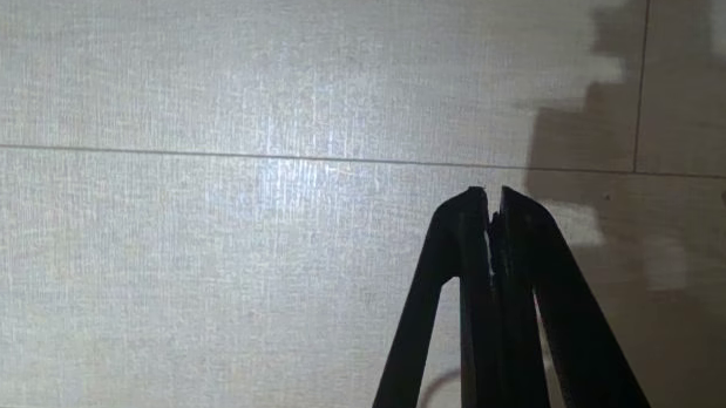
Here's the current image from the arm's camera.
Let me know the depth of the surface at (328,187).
Close to 0.538 metres.

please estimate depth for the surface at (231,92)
About 0.537 metres.

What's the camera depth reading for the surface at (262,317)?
0.555 metres.

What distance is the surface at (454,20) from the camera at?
Approximately 0.516 metres.

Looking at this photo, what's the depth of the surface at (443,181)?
I'd say 0.530 metres.

